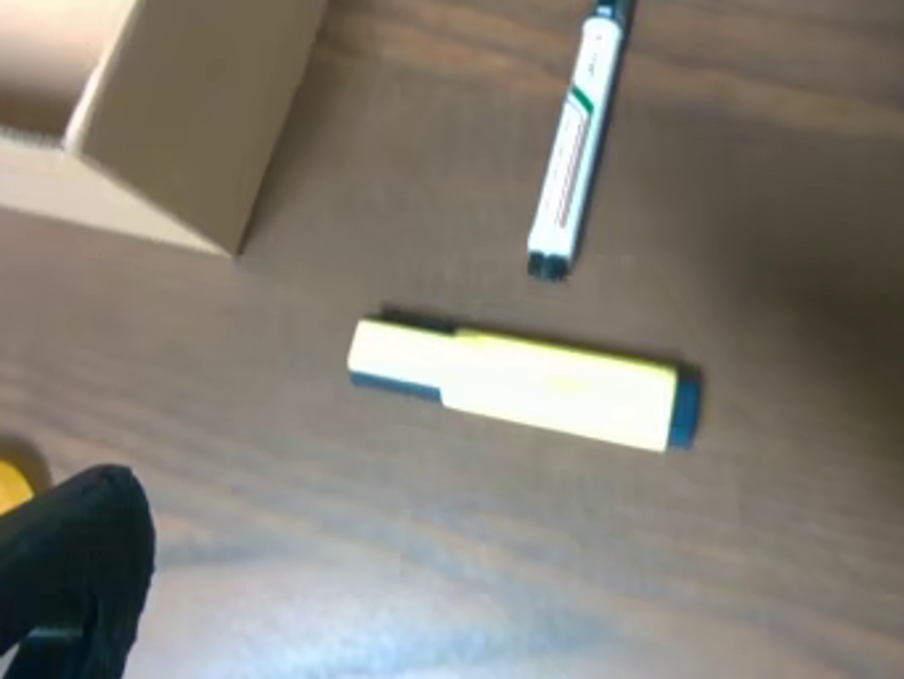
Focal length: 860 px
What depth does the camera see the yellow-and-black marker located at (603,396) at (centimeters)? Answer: 27.8 centimeters
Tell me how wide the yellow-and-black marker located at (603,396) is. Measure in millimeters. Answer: 27 millimeters
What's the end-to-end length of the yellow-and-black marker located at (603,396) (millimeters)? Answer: 117 millimeters
